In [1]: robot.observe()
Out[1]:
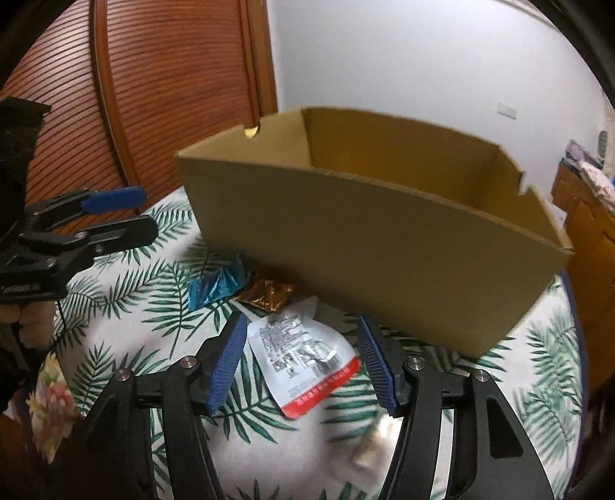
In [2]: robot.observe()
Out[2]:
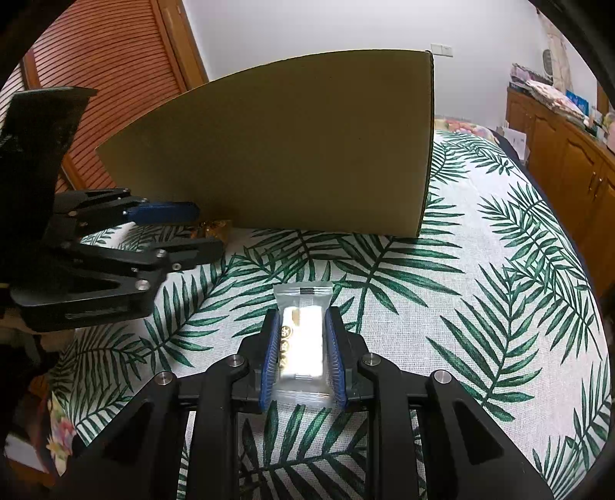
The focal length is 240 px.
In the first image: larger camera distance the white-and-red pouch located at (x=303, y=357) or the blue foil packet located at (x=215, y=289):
the blue foil packet
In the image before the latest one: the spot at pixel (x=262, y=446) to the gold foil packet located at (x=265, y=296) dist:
4.8 in
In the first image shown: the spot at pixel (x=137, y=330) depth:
7.4 in
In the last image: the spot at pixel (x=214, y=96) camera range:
4.2 in
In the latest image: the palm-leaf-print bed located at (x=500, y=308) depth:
4.1 in
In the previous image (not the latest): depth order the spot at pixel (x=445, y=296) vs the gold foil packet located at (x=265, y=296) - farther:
the gold foil packet located at (x=265, y=296)
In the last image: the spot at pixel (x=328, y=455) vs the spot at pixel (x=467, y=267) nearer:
the spot at pixel (x=328, y=455)
